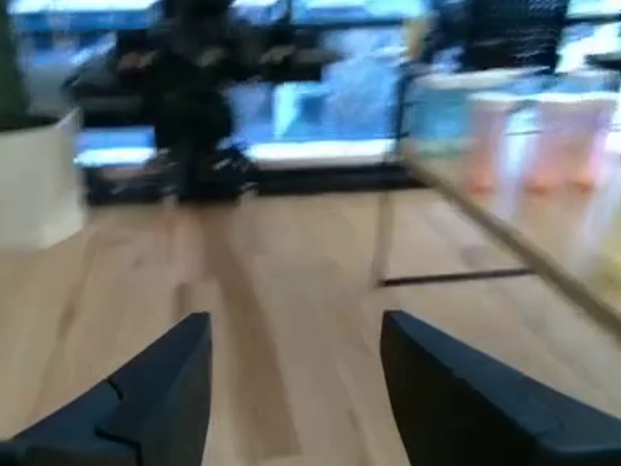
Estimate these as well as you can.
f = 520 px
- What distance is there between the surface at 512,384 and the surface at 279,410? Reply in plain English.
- Straight line: 316 millimetres.
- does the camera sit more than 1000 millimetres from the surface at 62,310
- nope
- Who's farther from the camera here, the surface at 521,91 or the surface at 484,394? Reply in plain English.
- The farther one is the surface at 521,91.
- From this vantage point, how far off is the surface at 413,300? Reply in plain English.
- I'd say 511 millimetres.
